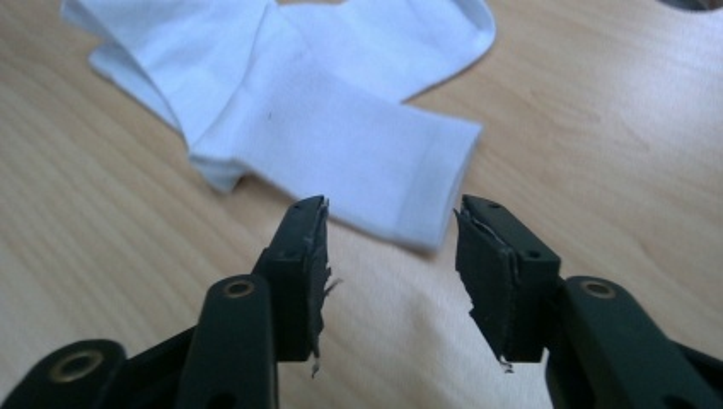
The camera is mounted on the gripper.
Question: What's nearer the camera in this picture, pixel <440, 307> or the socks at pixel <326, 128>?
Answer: Pixel <440, 307>

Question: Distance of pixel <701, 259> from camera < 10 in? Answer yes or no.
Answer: Yes

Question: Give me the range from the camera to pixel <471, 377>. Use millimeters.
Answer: 139 mm

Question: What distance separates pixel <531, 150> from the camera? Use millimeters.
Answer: 181 mm

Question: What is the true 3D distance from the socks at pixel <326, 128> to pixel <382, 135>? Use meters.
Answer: 0.027 m

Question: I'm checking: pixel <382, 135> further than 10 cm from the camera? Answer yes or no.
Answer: Yes

